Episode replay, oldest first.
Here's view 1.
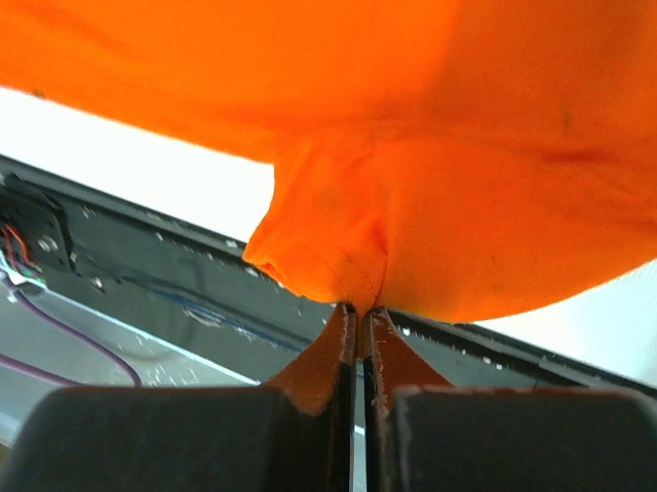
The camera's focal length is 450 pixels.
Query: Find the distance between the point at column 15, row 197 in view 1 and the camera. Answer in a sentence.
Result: The range from the camera to the point at column 15, row 197 in view 1 is 40.9 centimeters.
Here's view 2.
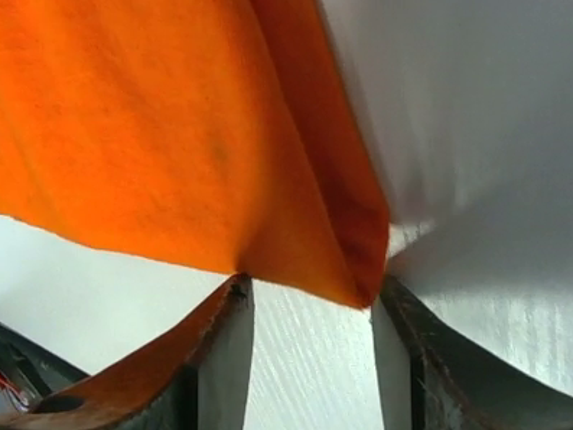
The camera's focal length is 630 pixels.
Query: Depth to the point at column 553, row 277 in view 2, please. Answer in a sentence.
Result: Seen from the camera, the point at column 553, row 277 in view 2 lies at a depth of 11.6 centimeters.
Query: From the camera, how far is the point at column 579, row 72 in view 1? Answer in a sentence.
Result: The distance between the camera and the point at column 579, row 72 in view 1 comes out to 18.1 centimeters.
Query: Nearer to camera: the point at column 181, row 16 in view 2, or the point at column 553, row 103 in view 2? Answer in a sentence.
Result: Of the point at column 181, row 16 in view 2 and the point at column 553, row 103 in view 2, nearest the camera position is the point at column 553, row 103 in view 2.
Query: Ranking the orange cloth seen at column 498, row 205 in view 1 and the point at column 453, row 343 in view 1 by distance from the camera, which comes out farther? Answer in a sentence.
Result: From the camera's viewpoint, the farther of the orange cloth seen at column 498, row 205 in view 1 and the point at column 453, row 343 in view 1 is the point at column 453, row 343 in view 1.
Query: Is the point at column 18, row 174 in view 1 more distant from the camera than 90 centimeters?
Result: no
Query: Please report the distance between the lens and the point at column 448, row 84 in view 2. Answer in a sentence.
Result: The point at column 448, row 84 in view 2 is at a depth of 10.6 centimeters.
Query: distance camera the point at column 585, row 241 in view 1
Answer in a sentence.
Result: In camera coordinates, the point at column 585, row 241 in view 1 has a depth of 19.3 centimeters.
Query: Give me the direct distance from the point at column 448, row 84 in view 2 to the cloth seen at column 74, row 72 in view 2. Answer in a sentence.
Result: Between the point at column 448, row 84 in view 2 and the cloth seen at column 74, row 72 in view 2, the distance is 9.6 centimeters.
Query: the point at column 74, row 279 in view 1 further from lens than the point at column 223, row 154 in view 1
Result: yes
